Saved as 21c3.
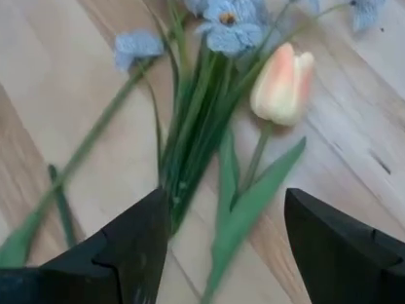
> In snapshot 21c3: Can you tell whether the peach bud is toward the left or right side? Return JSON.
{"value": "right"}
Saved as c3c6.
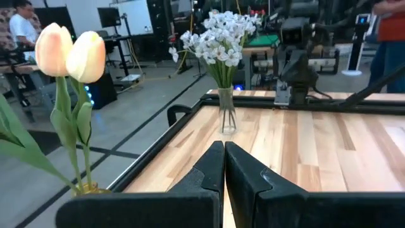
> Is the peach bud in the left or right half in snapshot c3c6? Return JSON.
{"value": "left"}
